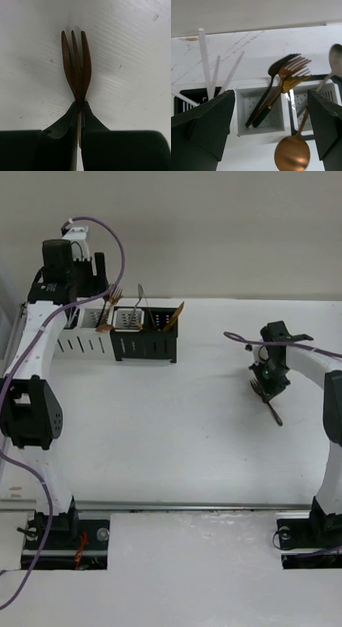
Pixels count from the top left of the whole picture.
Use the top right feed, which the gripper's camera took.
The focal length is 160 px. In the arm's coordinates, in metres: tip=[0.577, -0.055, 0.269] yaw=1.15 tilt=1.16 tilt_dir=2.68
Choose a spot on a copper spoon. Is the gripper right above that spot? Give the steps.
Copper spoon: at (292, 153)
Where the gripper would land: (266, 105)
Gap right in the image ≈ 0.033 m
Gap up in the image ≈ -0.069 m
Image right, in the arm's axes = (cos(yaw), sin(yaw)) = (cos(1.15), sin(1.15)) = (0.408, 0.913)
Image up, in the arm's axes = (-sin(yaw), cos(yaw)) = (-0.913, 0.408)
Move = gap right × image right + gap up × image up = 0.033 × (0.408, 0.913) + (-0.069) × (-0.913, 0.408) = (0.076, 0.002) m
Goal = tip + move = (0.577, -0.055) + (0.076, 0.002) = (0.653, -0.053) m
Distance to move = √(0.076² + 0.002²) = 0.076 m
Lined up (within 0.02 m)? 0.076 ≥ 0.02, so no
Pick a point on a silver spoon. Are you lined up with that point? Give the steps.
Silver spoon: at (338, 59)
Where the gripper would land: (266, 105)
Gap right in the image ≈ 0.103 m
Gap up in the image ≈ 0.059 m
Image right, in the arm's axes = (cos(yaw), sin(yaw)) = (cos(1.15), sin(1.15)) = (0.408, 0.913)
Image up, in the arm's axes = (-sin(yaw), cos(yaw)) = (-0.913, 0.408)
Move = gap right × image right + gap up × image up = 0.103 × (0.408, 0.913) + 0.059 × (-0.913, 0.408) = (-0.012, 0.118) m
Goal = tip + move = (0.577, -0.055) + (-0.012, 0.118) = (0.565, 0.063) m
Distance to move = √((-0.012)² + 0.118²) = 0.119 m
Lined up (within 0.02 m)? 0.119 ≥ 0.02, so no
